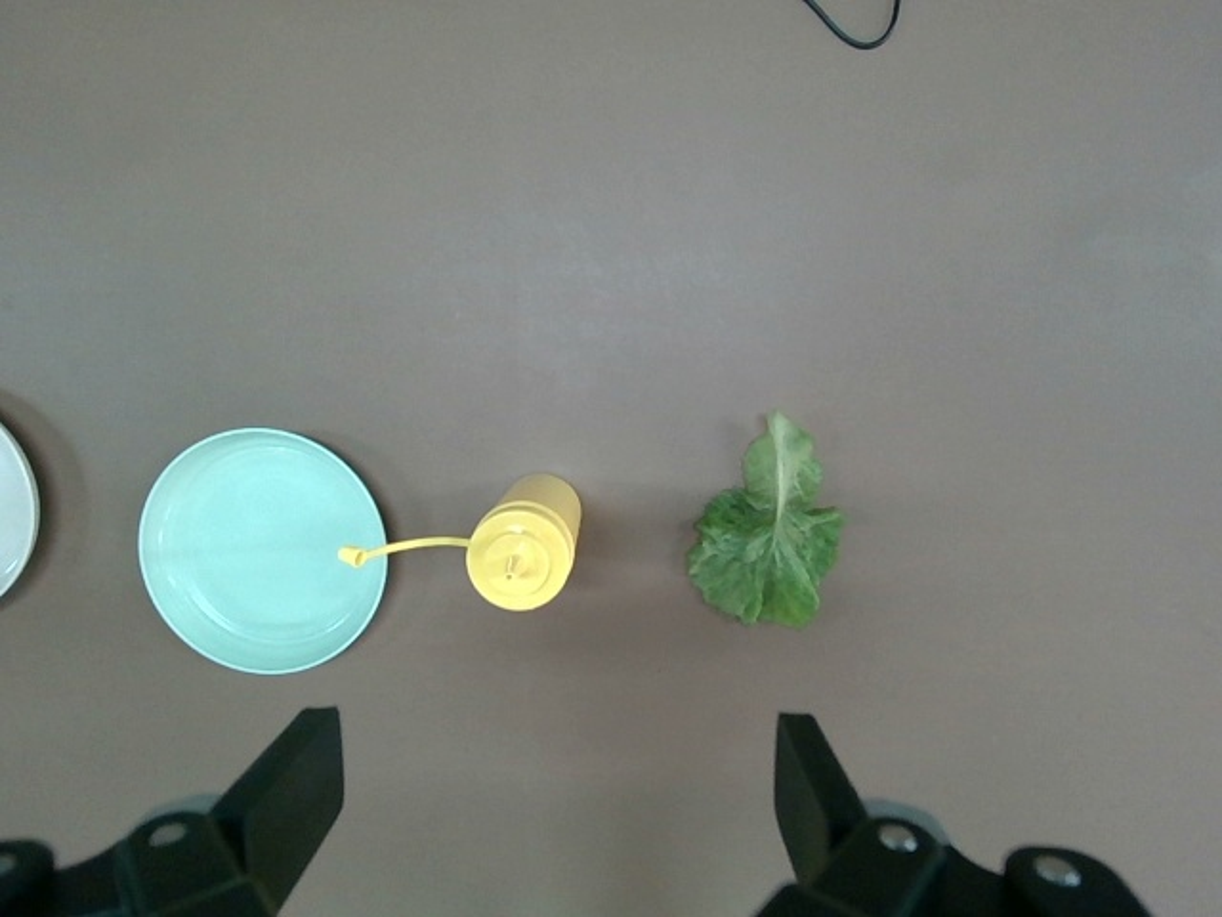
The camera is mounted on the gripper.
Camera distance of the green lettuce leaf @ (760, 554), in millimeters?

588mm

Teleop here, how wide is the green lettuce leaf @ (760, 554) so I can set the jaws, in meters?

0.105m

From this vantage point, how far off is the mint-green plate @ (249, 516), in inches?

23.4in

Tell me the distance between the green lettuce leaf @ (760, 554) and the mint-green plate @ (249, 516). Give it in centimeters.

41.3cm

